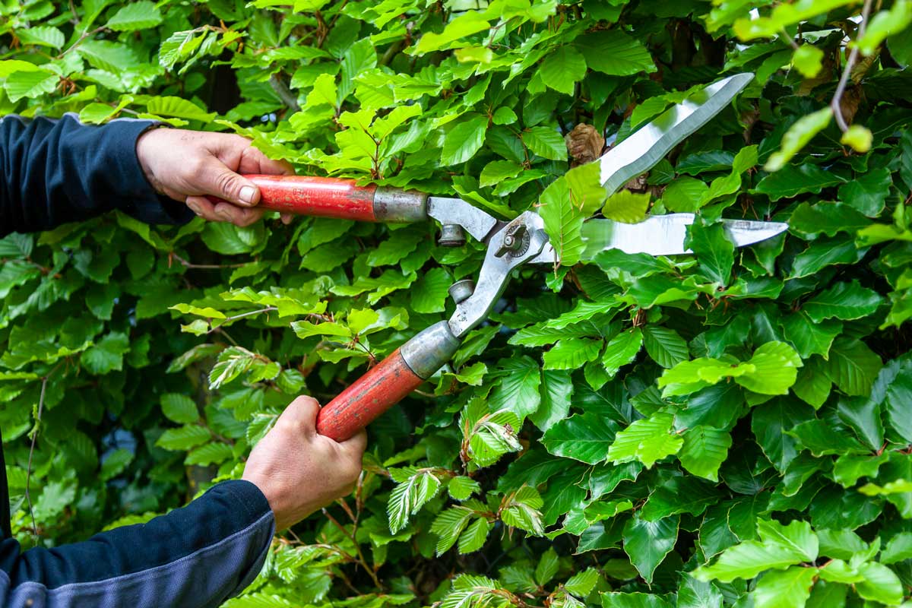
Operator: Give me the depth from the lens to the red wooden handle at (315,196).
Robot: About 978 millimeters
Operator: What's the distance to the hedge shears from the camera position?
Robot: About 909 millimeters
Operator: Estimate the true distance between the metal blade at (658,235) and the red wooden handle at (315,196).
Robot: About 298 millimeters
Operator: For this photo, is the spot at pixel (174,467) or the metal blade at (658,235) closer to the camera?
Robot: The metal blade at (658,235)
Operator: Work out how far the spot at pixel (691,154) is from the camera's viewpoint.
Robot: About 898 millimeters
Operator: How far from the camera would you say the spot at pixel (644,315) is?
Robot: About 864 millimeters
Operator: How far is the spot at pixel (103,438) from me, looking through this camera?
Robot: About 1383 millimeters
